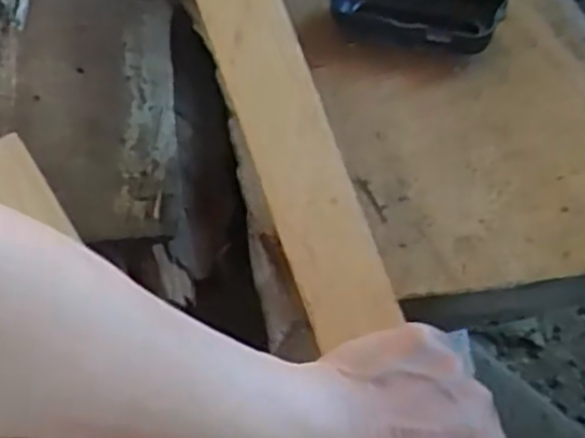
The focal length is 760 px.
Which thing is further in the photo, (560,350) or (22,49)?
(560,350)

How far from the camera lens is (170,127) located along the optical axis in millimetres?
741

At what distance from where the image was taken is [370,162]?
45.5 cm

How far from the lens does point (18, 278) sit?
213mm

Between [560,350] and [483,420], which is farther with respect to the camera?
[560,350]

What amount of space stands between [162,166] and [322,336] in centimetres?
34.8

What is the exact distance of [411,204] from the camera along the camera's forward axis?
1.435 feet

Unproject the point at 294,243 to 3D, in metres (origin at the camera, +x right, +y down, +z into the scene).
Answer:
(0.001, 0.013, 0.410)

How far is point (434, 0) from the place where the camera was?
0.53m

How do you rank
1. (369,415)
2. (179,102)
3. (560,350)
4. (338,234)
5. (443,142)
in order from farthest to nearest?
(560,350) → (179,102) → (443,142) → (338,234) → (369,415)

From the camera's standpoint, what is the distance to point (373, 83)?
1.661 feet

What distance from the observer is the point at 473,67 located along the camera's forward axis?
0.50 m

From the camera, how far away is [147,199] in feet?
2.26

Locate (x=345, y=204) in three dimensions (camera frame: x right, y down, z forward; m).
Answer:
(0.028, -0.008, 0.410)

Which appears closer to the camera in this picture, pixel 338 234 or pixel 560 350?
pixel 338 234

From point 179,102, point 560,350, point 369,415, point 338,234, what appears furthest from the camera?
point 560,350

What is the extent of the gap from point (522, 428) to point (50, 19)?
0.61 meters

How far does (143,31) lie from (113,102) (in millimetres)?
94

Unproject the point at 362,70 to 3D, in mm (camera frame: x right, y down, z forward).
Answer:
(47, -100, 514)

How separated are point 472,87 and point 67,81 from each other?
45.4 centimetres

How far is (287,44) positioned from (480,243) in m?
0.15

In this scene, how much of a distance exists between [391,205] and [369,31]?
0.15 m

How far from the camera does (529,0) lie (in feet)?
1.77
